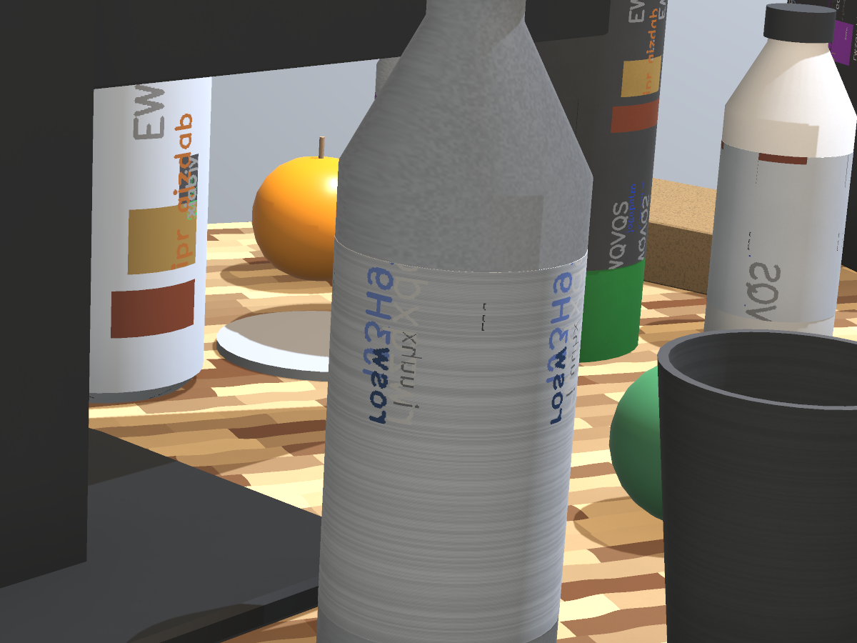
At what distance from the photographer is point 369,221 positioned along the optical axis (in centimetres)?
55.1

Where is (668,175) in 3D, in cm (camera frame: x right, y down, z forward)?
(42.4, -25.9, 377.2)

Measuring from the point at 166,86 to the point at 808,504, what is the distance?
1.091 ft

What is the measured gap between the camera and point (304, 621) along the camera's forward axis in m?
0.623

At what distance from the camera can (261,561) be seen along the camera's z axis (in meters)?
0.639

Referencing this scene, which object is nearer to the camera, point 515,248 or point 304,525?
point 515,248

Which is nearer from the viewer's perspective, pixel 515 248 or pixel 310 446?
pixel 515 248

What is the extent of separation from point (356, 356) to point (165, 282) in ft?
0.835

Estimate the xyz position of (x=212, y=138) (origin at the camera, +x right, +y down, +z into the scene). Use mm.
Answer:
(-404, -341, 3981)

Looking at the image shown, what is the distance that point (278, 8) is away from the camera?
67.8 cm

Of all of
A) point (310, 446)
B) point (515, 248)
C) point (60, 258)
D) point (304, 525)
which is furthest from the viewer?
point (310, 446)

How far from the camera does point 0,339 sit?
1.933 feet

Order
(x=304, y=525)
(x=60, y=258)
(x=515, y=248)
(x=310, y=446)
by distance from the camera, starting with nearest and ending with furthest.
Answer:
(x=515, y=248) → (x=60, y=258) → (x=304, y=525) → (x=310, y=446)

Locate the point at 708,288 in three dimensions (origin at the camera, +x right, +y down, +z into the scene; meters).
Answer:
(0.125, -0.015, 0.948)

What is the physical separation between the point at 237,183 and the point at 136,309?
3212mm

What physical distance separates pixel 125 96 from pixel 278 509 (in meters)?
0.180

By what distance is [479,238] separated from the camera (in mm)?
541

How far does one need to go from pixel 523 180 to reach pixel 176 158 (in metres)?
0.278

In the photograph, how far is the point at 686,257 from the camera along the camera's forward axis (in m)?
1.025

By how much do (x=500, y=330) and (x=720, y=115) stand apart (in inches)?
127.21

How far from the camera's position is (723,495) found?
55.3 centimetres

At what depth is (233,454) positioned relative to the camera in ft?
2.501

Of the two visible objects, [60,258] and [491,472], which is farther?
[60,258]
